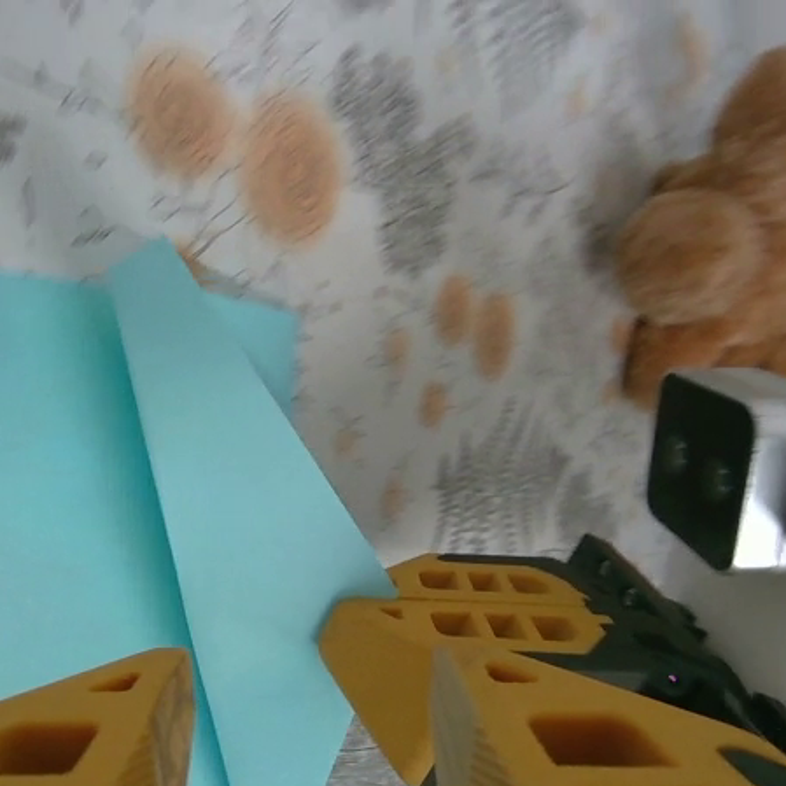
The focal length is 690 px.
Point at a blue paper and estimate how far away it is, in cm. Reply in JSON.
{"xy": [266, 543], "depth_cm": 16.1}
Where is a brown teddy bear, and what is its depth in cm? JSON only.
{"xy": [737, 223], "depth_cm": 32.9}
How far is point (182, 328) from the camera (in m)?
0.151
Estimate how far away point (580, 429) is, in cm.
41.6
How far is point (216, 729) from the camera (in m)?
0.176
